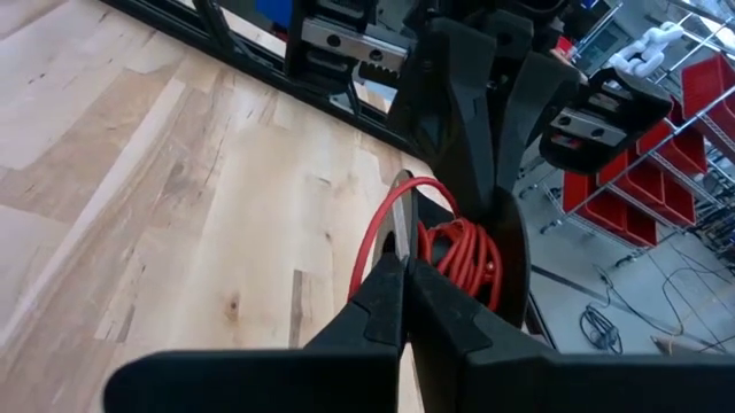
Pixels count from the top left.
Under 6 m from the camera, the spot at pixel column 613, row 282? Answer: yes
Depth reading at the spot at pixel column 523, row 195? Tell me briefly. Answer: I'd estimate 3.25 m.
nearer the camera? the spot at pixel column 18, row 149 or the spot at pixel column 572, row 194
Tell me briefly. Answer: Pretty sure it's the spot at pixel column 18, row 149.
Find the depth of the spot at pixel column 633, row 347. Tell me briefly. Answer: Looks like 2.49 m.
So how far away from us is the spot at pixel column 428, row 339 in this picture? Tell me briefly. Answer: It's about 0.08 m away.
